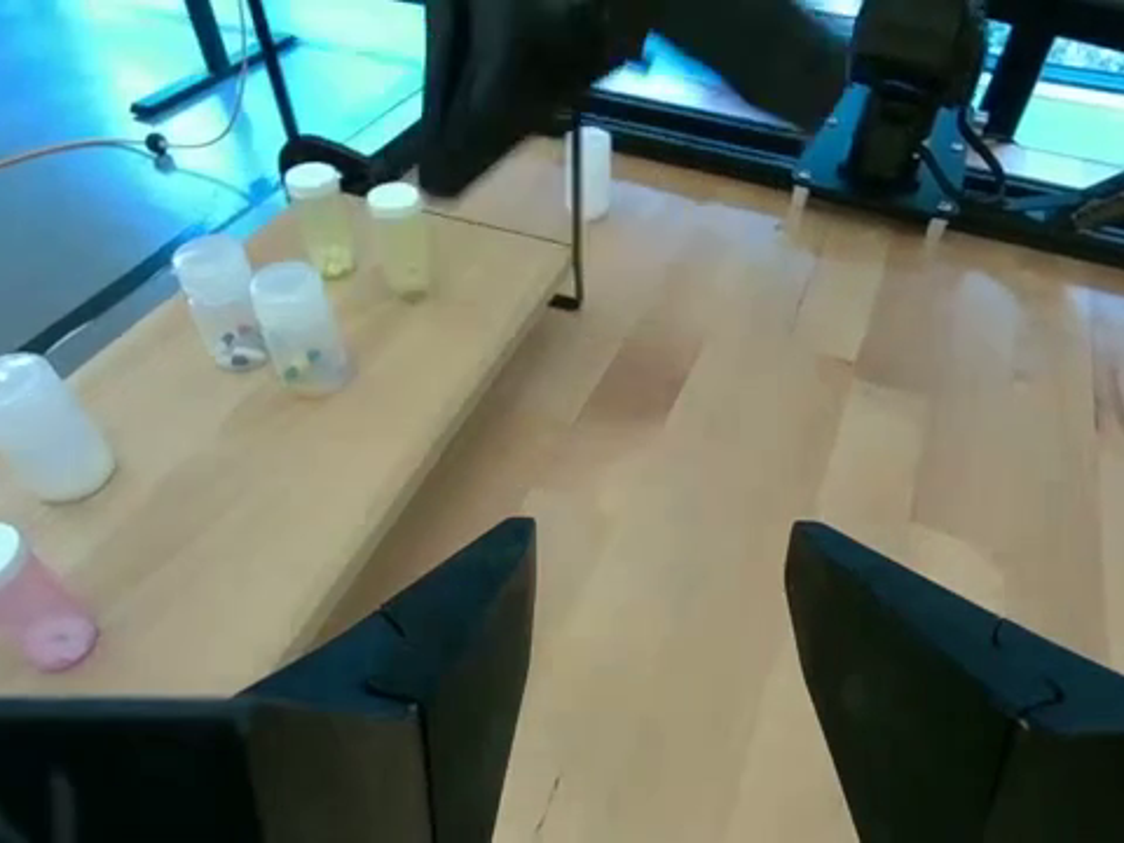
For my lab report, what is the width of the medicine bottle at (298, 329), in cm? 3.3 centimetres
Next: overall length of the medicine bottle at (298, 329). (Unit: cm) 6.5 centimetres
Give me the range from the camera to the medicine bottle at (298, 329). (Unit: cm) 35.0 centimetres
